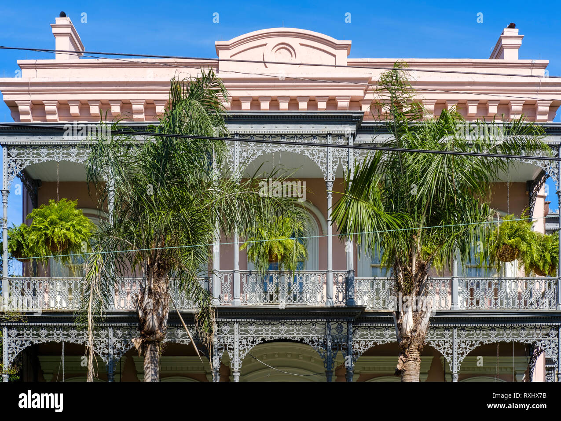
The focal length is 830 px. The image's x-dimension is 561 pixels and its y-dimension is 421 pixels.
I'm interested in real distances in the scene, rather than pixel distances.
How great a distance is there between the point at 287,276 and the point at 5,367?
523cm

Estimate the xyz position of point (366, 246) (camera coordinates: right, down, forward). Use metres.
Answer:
(1.47, 0.62, 14.10)

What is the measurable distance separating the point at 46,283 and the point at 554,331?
947 centimetres

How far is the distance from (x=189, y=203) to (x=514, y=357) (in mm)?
8651

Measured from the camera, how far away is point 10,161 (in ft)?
50.4

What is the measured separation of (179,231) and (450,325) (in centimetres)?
605

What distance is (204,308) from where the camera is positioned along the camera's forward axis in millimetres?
12096

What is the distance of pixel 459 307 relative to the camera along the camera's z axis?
1537 centimetres

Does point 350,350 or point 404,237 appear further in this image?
point 350,350

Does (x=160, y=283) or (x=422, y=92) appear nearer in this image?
(x=160, y=283)

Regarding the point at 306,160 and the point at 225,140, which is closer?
the point at 225,140

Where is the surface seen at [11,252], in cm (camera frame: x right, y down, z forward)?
(-510, 79, 1568)

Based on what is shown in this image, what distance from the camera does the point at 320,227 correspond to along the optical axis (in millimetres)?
17467

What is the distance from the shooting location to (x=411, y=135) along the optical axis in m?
12.4

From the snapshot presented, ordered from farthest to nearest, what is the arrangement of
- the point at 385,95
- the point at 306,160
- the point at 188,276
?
the point at 306,160 → the point at 385,95 → the point at 188,276

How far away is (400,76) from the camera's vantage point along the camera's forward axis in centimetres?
1306

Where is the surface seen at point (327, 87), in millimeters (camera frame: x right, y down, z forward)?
(966, -2523, 16966)

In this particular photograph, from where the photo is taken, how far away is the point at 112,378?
14.9 meters

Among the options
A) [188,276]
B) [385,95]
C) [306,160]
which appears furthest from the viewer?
[306,160]

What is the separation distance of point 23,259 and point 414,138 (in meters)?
7.78

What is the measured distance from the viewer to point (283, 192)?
13.2m

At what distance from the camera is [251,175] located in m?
17.1

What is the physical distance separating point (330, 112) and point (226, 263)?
4.10 m
